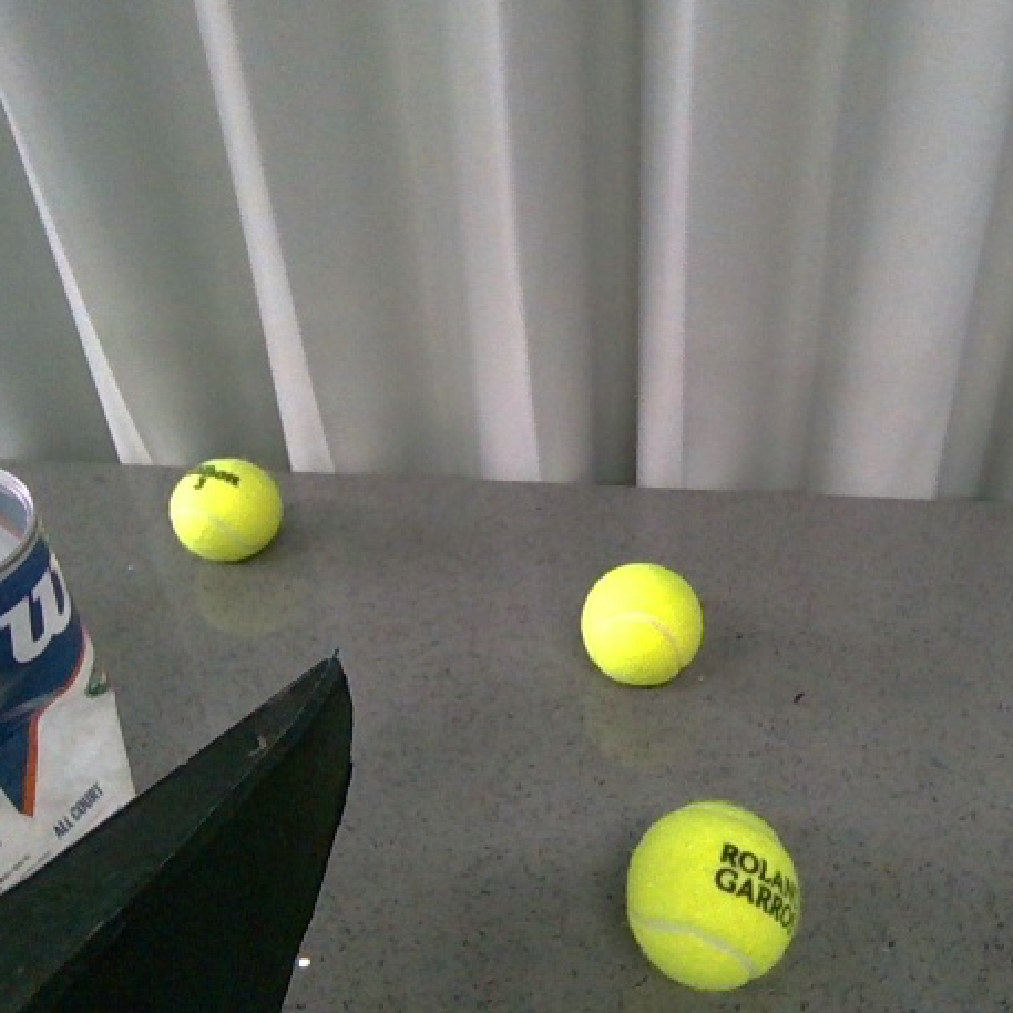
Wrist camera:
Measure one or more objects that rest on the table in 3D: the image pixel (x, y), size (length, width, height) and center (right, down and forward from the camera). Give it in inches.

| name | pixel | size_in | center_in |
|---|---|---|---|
| yellow tennis ball | [714, 892] | [2.5, 2.0, 2.6] | [3.0, 6.2, 13.1] |

